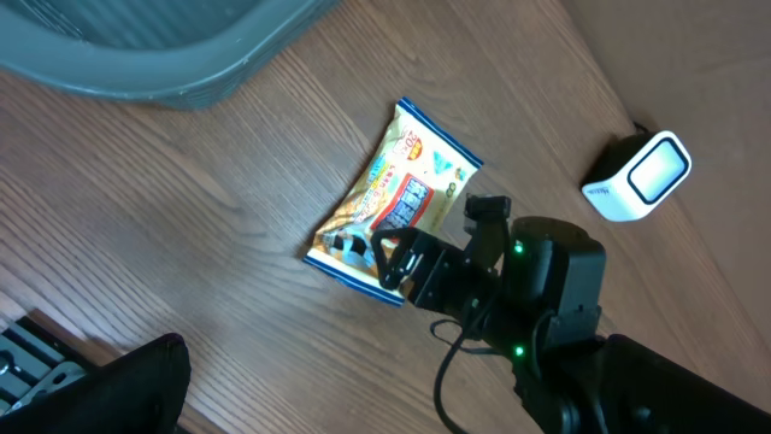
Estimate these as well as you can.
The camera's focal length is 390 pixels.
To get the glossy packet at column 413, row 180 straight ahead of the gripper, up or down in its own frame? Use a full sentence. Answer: For pointing at the glossy packet at column 413, row 180, the required vertical shift in the gripper's own frame is down.
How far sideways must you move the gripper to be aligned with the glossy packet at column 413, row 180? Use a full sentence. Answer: In the left-right direction, the glossy packet at column 413, row 180 is displaced from the claw by 3.1cm right.
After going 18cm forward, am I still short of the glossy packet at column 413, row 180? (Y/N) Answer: Y.
